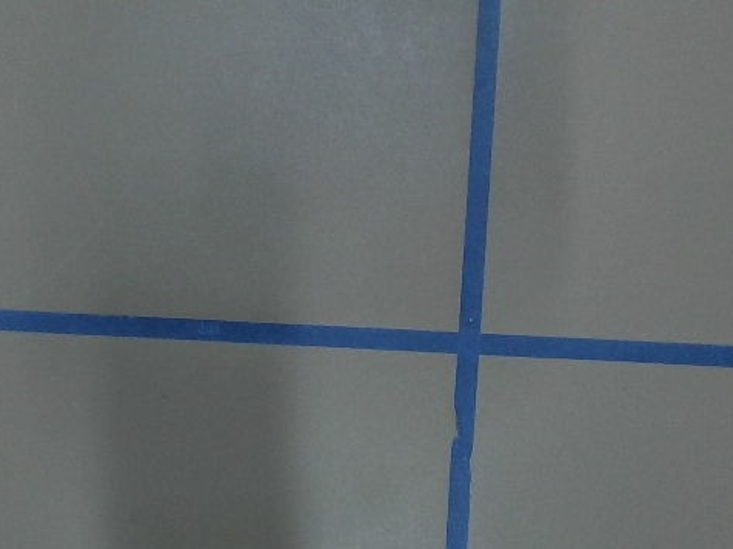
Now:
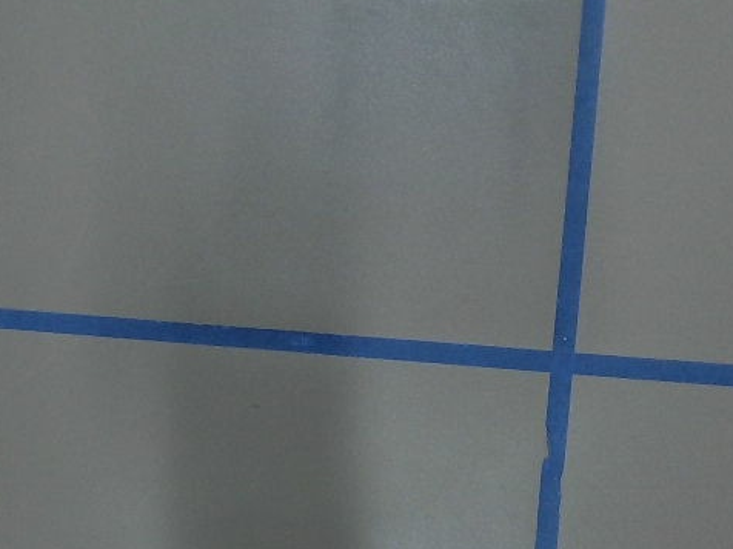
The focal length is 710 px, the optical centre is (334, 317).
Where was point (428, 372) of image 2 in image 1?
[338, 357]
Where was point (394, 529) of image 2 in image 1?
[309, 515]
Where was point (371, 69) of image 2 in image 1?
[273, 55]
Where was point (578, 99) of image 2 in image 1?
[477, 83]
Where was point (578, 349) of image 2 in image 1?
[483, 330]
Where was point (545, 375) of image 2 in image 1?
[453, 357]
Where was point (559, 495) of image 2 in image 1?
[470, 475]
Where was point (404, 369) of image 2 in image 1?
[313, 355]
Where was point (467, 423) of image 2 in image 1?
[377, 407]
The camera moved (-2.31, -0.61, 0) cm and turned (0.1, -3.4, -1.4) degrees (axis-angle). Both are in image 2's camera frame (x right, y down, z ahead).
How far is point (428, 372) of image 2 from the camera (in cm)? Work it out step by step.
Match in image 1: (338, 357)
Lens distortion: small
Corrected for the turn = (338, 357) rotated by (-0.1, 3.4, 1.4) degrees = (379, 359)
Shift in x = 379 - 428 = -49 px
Pixels from centre = 379 - 334 = 45 px
Depth = (focal length * move right - pixels from centre * move ahead) / shift = (710 * (-2.31) - 45 * 0) / (-49) = (-1640.1 - 0) / (-49) = -1640.1 / (-49) = 33.5 cm
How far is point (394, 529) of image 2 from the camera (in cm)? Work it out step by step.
Match in image 1: (309, 515)
Lens distortion: small
Corrected for the turn = (309, 515) rotated by (-0.1, 3.4, 1.4) degrees = (346, 516)
Shift in x = 346 - 394 = -48 px
Pixels from centre = 346 - 334 = 12 px
Depth = (focal length * move right - pixels from centre * move ahead) / shift = (710 * (-2.31) - 12 * 0) / (-48) = (-1640.1 - 0) / (-48) = -1640.1 / (-48) = 34.2 cm
